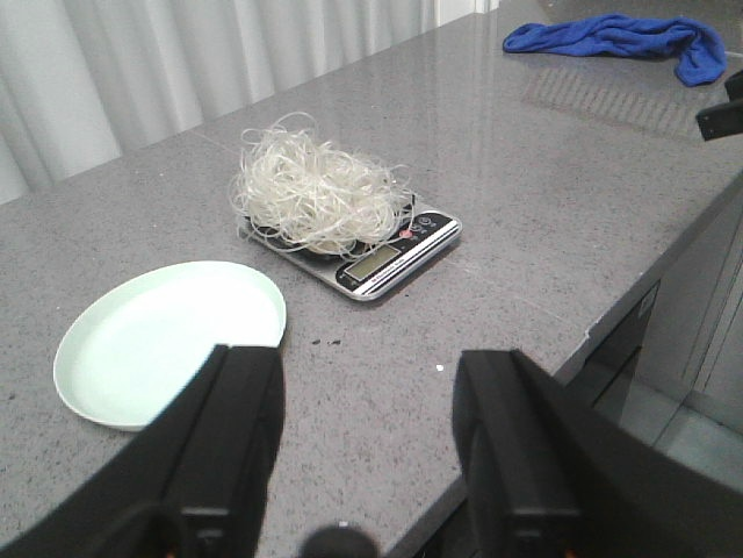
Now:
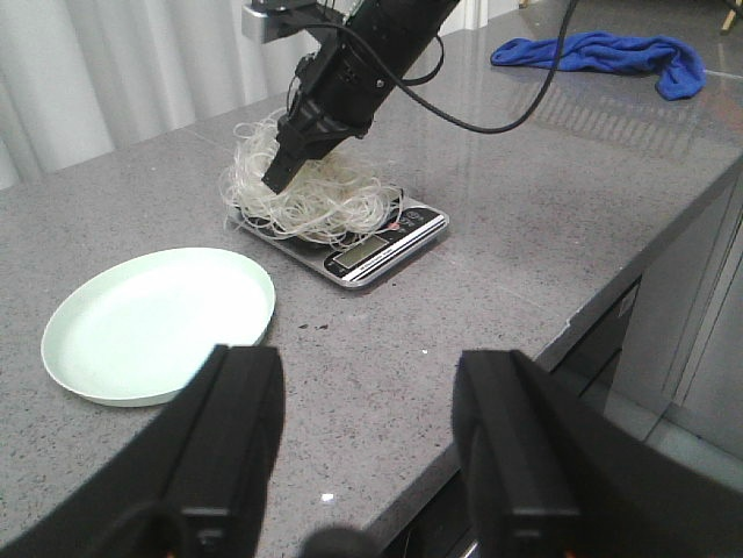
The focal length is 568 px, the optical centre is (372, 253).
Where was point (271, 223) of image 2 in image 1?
[280, 233]
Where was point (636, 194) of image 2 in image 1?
[656, 191]
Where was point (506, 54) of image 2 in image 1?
[519, 39]
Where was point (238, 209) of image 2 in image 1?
[247, 219]
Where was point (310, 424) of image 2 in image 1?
[324, 447]
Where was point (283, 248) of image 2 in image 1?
[293, 259]
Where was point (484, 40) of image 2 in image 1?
[496, 24]
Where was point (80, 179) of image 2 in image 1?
[89, 187]
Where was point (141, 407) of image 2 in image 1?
hidden
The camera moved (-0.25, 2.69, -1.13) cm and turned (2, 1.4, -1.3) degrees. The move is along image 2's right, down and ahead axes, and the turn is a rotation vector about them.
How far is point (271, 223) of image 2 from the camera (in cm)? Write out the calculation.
In image 1: (280, 233)
Lens distortion: small
Without the rotation = (280, 233) rotated by (-2, -1.4, 1.3) degrees = (266, 251)
Parallax in y = 251 − 223 = 28 px
Pixels from centre = 251 − 253 = -2 px
Depth = (focal length × move down − pixels from centre × move ahead) ÷ parallax = (568 × 2.69 − (-2) × (-1.13)) ÷ 28 = (1527.92 − 2.26) ÷ 28 = 1525.66 ÷ 28 = 54.5 cm
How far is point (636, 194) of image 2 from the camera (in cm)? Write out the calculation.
In image 1: (656, 191)
Lens distortion: small
Without the rotation = (656, 191) rotated by (-2, -1.4, 1.3) degrees = (639, 218)
Parallax in y = 218 − 194 = 24 px
Pixels from centre = 218 − 253 = -35 px
Depth = (focal length × move down − pixels from centre × move ahead) ÷ parallax = (568 × 2.69 − (-35) × (-1.13)) ÷ 24 = (1527.92 − 39.55) ÷ 24 = 1488.37 ÷ 24 = 62.0 cm
